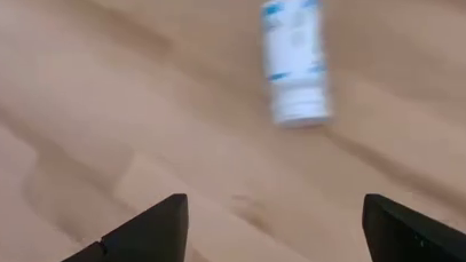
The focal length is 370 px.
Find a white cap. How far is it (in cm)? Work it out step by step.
Pixel: (301, 109)
Endpoints: (272, 107), (327, 105)
Apparent size = sqrt((327 - 272)^2 + (107 - 105)^2) = 55 px
Actual size: about 3.6 cm
Distance from the camera = focal length * actual size / apparent size = 370 * 3.6 / 55 = 24.2 cm
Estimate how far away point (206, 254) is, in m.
0.289
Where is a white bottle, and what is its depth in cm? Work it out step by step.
Pixel: (291, 12)
Endpoints: (264, 62), (324, 57)
Apparent size = sqrt((324 - 264)^2 + (62 - 57)^2) = 60 px
Actual size: about 4.0 cm
Distance from the camera = focal length * actual size / apparent size = 370 * 4.0 / 60 = 24.7 cm
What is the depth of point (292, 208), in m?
0.281
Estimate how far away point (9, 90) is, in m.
0.338
